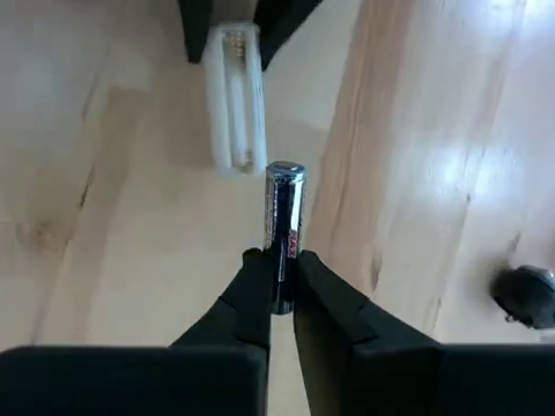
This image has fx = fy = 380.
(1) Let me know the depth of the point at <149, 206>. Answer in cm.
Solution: 14.5 cm.
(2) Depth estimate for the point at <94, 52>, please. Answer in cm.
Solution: 12.9 cm.
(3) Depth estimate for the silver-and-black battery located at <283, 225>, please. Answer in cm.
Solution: 9.7 cm.
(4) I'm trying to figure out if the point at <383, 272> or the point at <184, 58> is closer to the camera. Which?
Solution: The point at <184, 58>.
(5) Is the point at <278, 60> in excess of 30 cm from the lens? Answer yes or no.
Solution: No.
